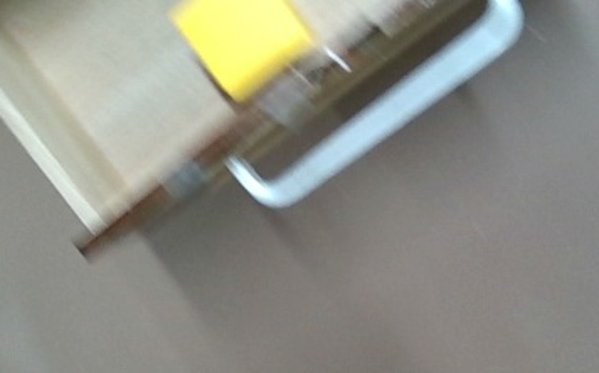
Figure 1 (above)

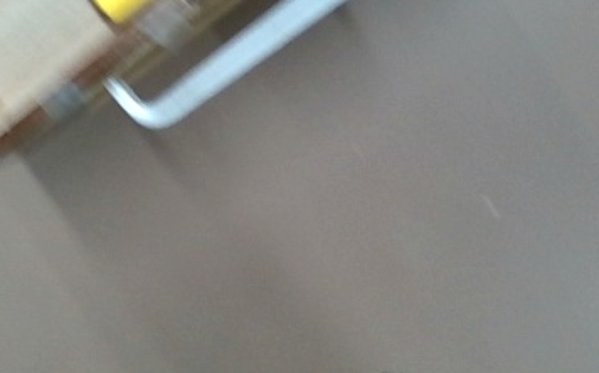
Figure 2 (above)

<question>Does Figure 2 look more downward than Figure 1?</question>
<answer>Yes.</answer>
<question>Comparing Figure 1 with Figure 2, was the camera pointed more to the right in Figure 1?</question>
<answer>No.</answer>
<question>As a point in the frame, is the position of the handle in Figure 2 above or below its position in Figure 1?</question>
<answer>Above.</answer>
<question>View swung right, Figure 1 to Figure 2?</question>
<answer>Yes.</answer>
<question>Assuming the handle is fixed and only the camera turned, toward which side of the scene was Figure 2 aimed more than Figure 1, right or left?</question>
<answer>Right.</answer>
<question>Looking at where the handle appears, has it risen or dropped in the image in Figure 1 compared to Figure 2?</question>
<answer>Dropped.</answer>
